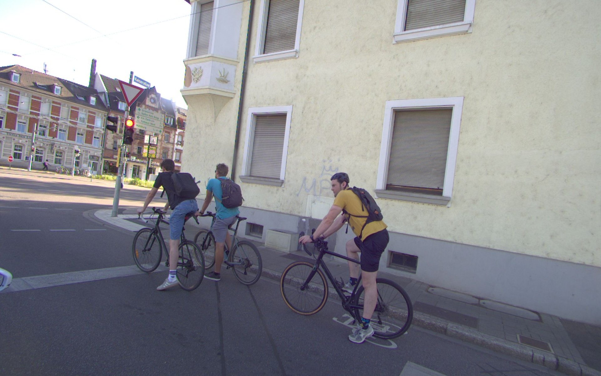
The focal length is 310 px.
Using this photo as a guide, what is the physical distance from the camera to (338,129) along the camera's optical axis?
24.2 feet

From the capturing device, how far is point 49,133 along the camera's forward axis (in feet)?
157

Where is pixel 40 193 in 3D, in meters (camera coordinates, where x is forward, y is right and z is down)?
(14.22, -12.02, -0.12)

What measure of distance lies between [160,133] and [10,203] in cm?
520

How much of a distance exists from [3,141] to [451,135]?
5871 cm

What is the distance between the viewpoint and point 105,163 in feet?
182

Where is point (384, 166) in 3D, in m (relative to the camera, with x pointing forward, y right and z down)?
(6.78, 1.81, -0.63)

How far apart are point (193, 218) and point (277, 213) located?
12.3 ft

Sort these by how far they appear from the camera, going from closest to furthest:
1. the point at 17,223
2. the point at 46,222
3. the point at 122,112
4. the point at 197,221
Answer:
the point at 197,221
the point at 17,223
the point at 46,222
the point at 122,112

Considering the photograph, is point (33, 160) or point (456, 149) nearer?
point (456, 149)

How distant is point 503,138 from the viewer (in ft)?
18.7

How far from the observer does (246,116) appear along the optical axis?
8966 millimetres

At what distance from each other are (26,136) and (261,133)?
5394 cm

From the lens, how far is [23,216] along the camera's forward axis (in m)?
8.35

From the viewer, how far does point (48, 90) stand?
157 feet

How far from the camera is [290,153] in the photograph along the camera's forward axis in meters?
8.06

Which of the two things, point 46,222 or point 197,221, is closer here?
point 197,221

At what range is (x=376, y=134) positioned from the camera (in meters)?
6.92

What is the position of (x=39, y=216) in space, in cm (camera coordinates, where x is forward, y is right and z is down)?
(850, -723, 54)

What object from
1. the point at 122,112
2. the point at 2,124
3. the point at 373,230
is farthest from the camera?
the point at 122,112

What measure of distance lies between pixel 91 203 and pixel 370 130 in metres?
12.3

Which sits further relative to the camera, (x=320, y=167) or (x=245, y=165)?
(x=245, y=165)

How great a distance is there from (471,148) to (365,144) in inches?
83.6
